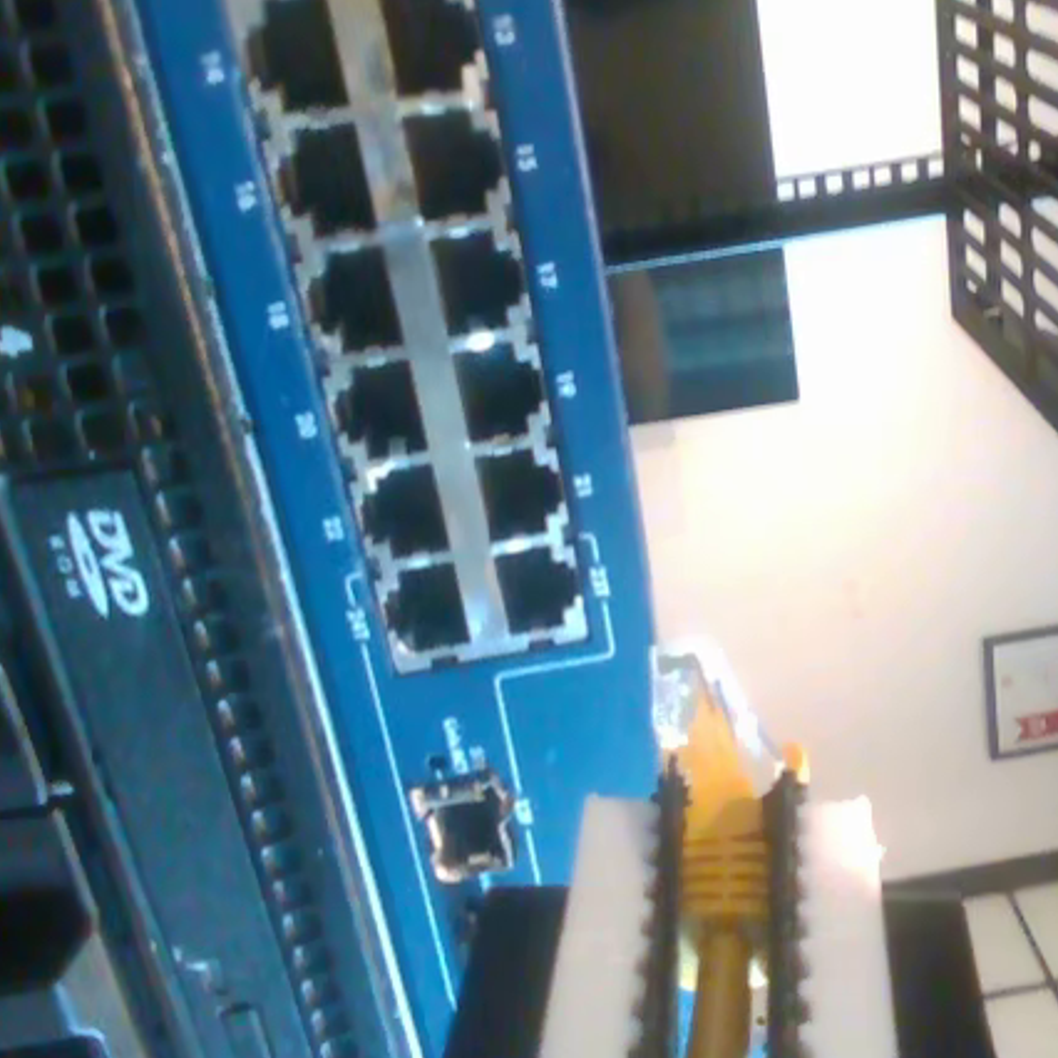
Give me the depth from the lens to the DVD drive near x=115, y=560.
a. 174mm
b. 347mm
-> a.
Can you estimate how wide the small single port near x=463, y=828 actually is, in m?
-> 0.013m
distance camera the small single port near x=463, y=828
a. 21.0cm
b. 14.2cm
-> a.
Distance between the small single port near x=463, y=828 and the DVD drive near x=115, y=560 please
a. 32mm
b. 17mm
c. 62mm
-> c.
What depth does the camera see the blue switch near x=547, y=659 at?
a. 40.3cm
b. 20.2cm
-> b.
